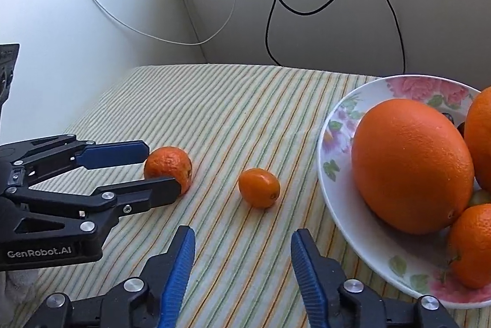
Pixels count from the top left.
**Question:** With the gripper camera view in mind, would the small kumquat be wider than 7 cm? (Y/N)
**Answer:** N

**Question:** What 3D move in camera directions (left/right, up/down, forward/back) takes the flowered plate near x=325, y=152 to the position of the small kumquat near x=259, y=188?
**Answer:** left by 3.8 cm, down by 2.2 cm, forward by 1.5 cm

